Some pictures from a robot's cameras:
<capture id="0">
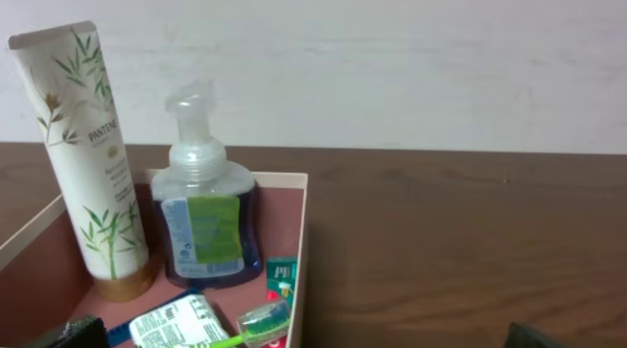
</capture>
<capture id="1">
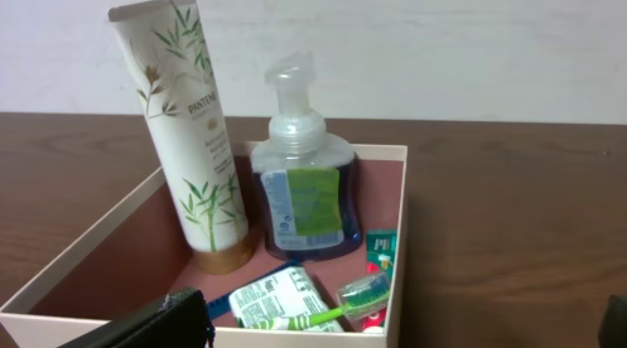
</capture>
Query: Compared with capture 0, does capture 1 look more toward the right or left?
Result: left
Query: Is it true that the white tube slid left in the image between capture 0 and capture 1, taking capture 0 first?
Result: no
